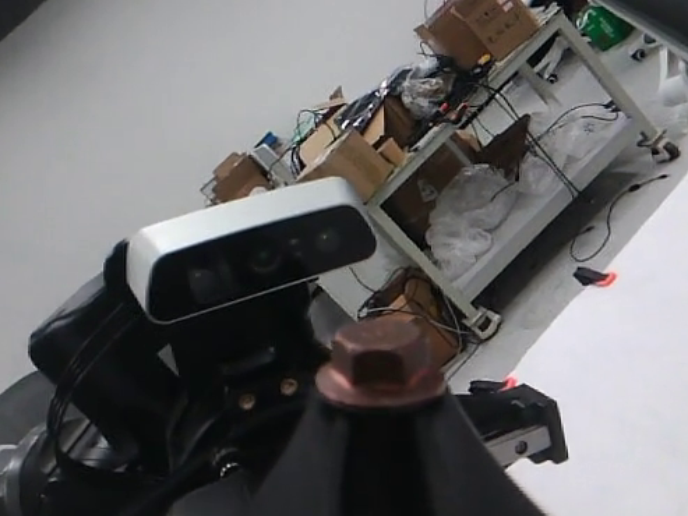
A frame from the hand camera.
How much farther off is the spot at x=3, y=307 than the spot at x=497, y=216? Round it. 78 cm
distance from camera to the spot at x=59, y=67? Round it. 267 cm
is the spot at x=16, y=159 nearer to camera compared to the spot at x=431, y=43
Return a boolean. false
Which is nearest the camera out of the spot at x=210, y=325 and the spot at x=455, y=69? the spot at x=210, y=325
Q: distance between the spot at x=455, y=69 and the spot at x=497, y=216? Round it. 42 cm
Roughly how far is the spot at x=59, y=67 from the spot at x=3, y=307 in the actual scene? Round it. 94 cm
